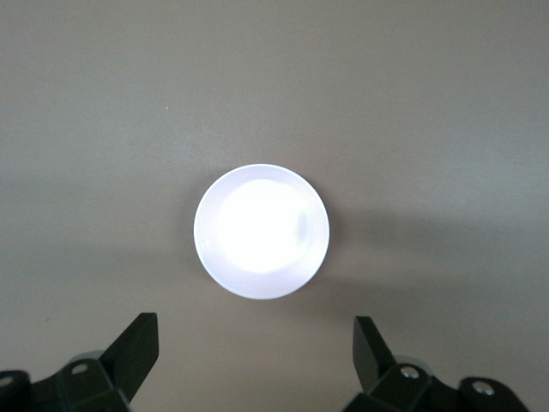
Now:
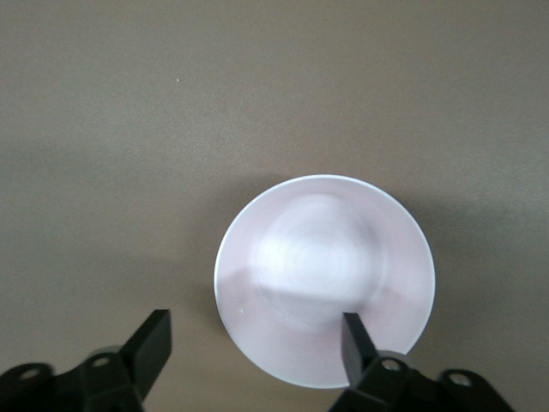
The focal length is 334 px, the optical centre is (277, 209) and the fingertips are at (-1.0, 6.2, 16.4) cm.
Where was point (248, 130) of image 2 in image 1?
[215, 138]
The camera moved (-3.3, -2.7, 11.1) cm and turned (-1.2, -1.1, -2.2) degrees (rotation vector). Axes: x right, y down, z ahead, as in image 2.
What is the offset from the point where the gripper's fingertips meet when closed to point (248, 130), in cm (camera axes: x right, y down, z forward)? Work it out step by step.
Match in image 1: (215, 138)
Lens distortion: small
Without the rotation = (215, 138) rotated by (1.2, 1.1, 2.2) degrees = (224, 129)
Disparity in x = 224 − 248 = -24 px
Pixels from centre = 224 − 277 = -53 px
Depth = (focal length × move right − pixels from centre × move ahead) / disparity = (334 × (-3.3) − (-53) × 11.1) / (-24) = (-1102.2 − (-588.3)) / (-24) = -513.9 / (-24) = 21.4 cm
Right of the camera = (x − centre x) × depth / focal length = (248 − 277) × 21.4 / 334 = -1.9 cm
Down from the camera = (y − centre y) × depth / focal length = (130 − 209) × 21.4 / 334 = -5.1 cm
Offset = (right, down, depth) − fingertips = (-1.9, -5.1, 21.4) − (-1.0, 6.2, 16.4) = (-0.9, -11.3, 5.0) cm
Between the fingers? no
